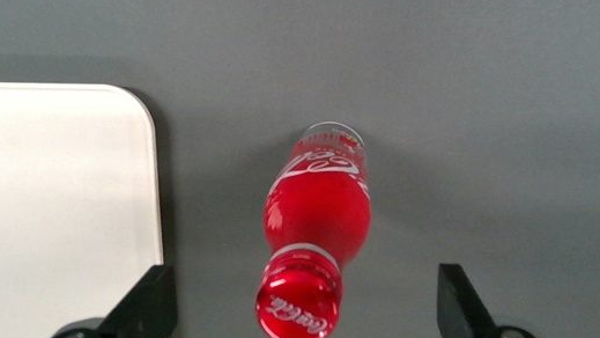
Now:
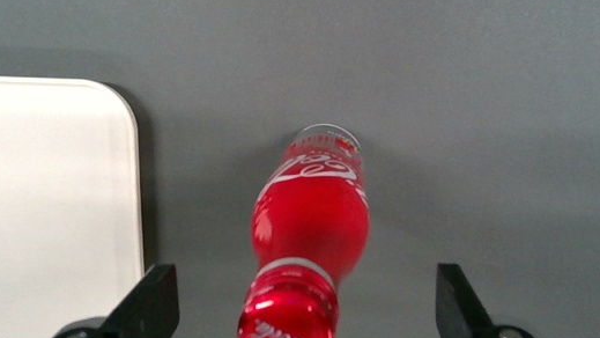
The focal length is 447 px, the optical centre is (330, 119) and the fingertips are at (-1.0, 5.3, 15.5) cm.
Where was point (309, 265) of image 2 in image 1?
[316, 250]
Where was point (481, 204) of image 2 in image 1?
[478, 195]
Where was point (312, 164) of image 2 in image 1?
[318, 161]
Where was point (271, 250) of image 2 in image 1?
[282, 237]
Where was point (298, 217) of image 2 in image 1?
[306, 208]
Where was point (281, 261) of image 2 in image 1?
[292, 246]
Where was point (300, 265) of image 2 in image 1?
[308, 250]
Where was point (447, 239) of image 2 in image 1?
[447, 228]
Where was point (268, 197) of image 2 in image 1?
[279, 191]
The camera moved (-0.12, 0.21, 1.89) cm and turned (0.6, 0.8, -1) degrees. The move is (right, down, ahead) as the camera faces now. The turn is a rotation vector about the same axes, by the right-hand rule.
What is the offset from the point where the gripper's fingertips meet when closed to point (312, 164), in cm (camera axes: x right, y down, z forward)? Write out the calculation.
Same point in image 1: (318, 161)
Lens distortion: small
Corrected for the turn = (318, 161) rotated by (-0.6, -0.8, 1) degrees = (311, 165)
Shift in x = 311 - 312 = -1 px, too small to triangulate
Depth by eye ~ 19.9 cm
Right of the camera = (x - centre x) * depth / focal length = (312 - 330) * 19.9 / 447 = -0.8 cm
Down from the camera = (y - centre y) * depth / focal length = (164 - 119) * 19.9 / 447 = 2.0 cm
Offset = (right, down, depth) - fingertips = (-0.8, 2.0, 19.9) - (-1.0, 5.3, 15.5) = (0.2, -3.3, 4.4) cm
Between the fingers? no
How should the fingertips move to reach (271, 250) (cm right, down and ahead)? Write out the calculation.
Same point in image 1: (282, 237)
Lens distortion: small
Corrected for the turn = (282, 237) rotated by (-0.6, -0.8, 1) degrees = (273, 241)
Shift in y = 241 - 250 = -9 px, too small to triangulate
Depth by eye ~ 16.3 cm
Right of the camera = (x - centre x) * depth / focal length = (271 - 330) * 16.3 / 447 = -2.2 cm
Down from the camera = (y - centre y) * depth / focal length = (250 - 119) * 16.3 / 447 = 4.8 cm
Offset = (right, down, depth) - fingertips = (-2.2, 4.8, 16.3) - (-1.0, 5.3, 15.5) = (-1.2, -0.5, 0.8) cm
Between the fingers? maybe
